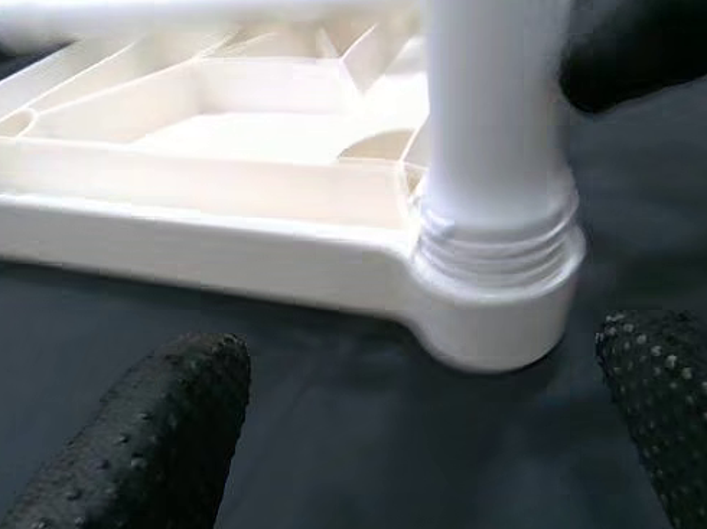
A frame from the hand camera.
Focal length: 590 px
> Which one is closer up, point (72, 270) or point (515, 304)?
Point (515, 304).
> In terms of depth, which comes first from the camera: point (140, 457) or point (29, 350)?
Point (140, 457).
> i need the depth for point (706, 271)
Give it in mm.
211 mm.
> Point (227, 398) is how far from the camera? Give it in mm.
87 mm.
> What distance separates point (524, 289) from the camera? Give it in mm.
163 mm.
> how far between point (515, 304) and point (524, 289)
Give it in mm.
5 mm.
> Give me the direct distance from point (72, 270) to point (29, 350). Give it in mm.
49 mm.
